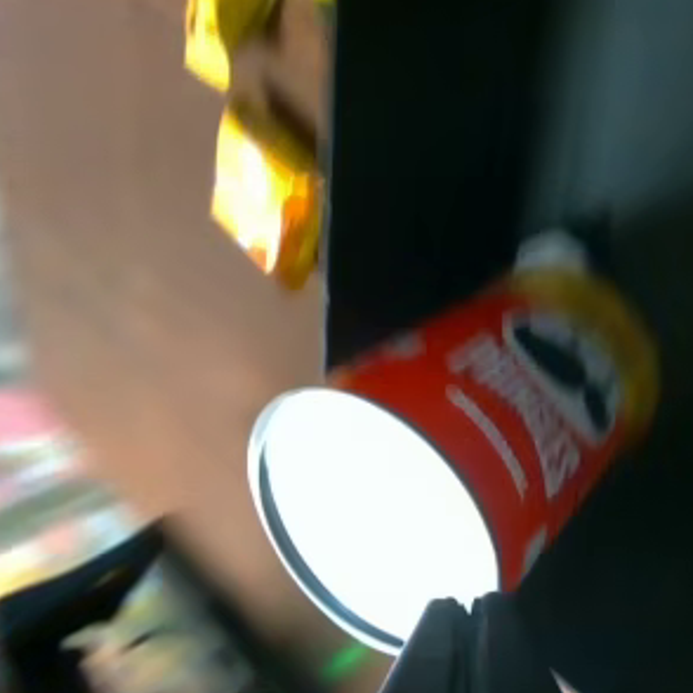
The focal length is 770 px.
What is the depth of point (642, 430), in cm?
23.1
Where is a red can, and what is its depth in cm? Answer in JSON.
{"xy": [430, 460], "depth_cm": 15.8}
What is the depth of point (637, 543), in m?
0.229
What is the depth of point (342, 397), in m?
0.164
